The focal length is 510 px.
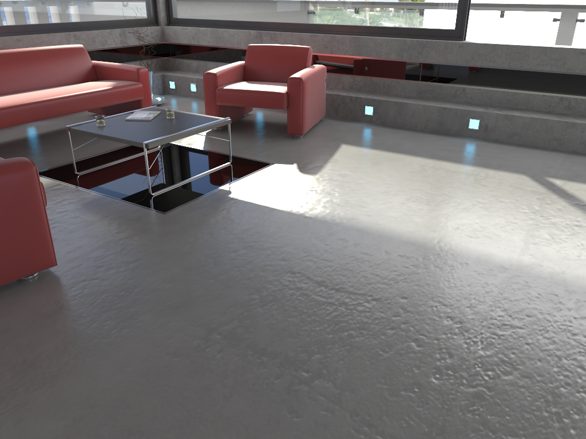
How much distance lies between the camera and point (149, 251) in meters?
3.15

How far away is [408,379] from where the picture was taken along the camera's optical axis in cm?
212

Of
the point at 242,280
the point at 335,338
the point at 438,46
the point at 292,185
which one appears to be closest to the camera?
the point at 335,338

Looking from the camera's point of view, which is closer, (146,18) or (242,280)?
(242,280)

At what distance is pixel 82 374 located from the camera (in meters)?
2.14

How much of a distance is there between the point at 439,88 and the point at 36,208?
4.82m

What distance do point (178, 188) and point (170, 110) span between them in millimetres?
893

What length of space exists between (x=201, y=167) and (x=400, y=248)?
220 cm

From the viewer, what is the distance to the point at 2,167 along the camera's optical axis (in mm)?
2561

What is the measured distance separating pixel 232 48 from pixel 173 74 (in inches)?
42.4

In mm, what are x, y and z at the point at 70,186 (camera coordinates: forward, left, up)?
(4200, 1840, 277)

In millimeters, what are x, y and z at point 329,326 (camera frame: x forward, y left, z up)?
(2457, -179, -520)

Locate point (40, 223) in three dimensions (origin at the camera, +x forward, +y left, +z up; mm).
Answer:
(2751, 1367, -20)

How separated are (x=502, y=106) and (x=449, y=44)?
36.5 inches

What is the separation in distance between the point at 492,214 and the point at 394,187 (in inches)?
32.2

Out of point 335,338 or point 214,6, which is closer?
point 335,338

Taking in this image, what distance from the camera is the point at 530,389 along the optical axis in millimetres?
2074

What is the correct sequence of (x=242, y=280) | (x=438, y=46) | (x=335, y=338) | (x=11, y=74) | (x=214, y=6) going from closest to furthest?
(x=335, y=338) < (x=242, y=280) < (x=11, y=74) < (x=438, y=46) < (x=214, y=6)

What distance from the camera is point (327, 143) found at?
5405 millimetres

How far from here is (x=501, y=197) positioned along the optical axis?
4.01m

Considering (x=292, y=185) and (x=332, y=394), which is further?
(x=292, y=185)

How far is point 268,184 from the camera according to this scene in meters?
4.25

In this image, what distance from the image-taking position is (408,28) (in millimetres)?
6140
